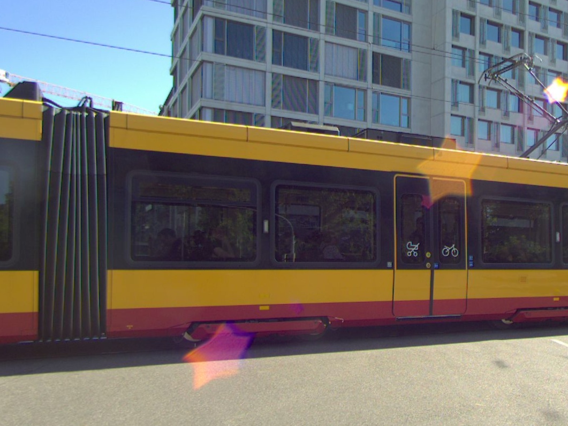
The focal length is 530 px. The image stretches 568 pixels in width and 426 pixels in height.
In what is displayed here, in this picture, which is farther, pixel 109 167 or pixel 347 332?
pixel 347 332

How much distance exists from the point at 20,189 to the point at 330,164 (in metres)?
4.27

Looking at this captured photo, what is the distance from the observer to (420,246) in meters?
8.83

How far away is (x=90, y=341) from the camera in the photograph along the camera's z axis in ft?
27.5

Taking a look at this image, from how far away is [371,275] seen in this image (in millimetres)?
8597

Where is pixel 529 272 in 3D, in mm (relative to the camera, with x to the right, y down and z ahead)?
(4769, 1092, 9652)

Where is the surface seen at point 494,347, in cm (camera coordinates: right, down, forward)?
(322, 197, 761)

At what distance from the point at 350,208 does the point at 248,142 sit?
1906 mm

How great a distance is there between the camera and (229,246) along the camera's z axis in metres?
9.61

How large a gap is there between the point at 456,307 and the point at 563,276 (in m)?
2.66

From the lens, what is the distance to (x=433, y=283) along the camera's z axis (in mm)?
8972

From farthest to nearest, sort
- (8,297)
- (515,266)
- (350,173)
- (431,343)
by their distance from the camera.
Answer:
(515,266), (350,173), (431,343), (8,297)

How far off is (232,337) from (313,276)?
1562 mm

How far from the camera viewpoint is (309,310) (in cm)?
828

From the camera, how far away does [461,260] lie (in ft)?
30.4

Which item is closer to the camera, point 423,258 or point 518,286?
point 423,258

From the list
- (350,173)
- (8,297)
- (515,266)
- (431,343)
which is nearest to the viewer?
(8,297)

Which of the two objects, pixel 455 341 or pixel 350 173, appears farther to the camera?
pixel 350 173

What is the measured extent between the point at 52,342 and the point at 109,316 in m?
1.67

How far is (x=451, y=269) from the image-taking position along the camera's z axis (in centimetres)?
909

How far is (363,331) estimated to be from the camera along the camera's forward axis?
923 cm

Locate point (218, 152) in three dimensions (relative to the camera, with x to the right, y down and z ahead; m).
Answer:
(-0.92, -0.85, 8.02)

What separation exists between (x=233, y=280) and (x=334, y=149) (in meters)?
2.61
